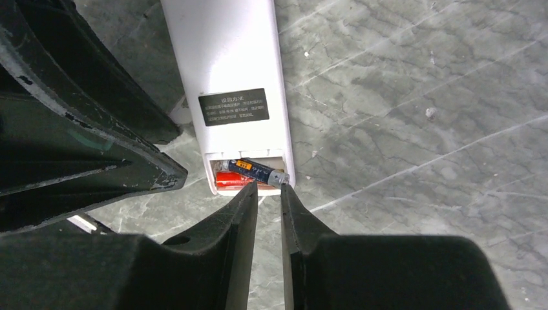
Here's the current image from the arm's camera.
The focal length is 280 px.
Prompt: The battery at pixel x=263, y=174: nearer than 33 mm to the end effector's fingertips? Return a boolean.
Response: True

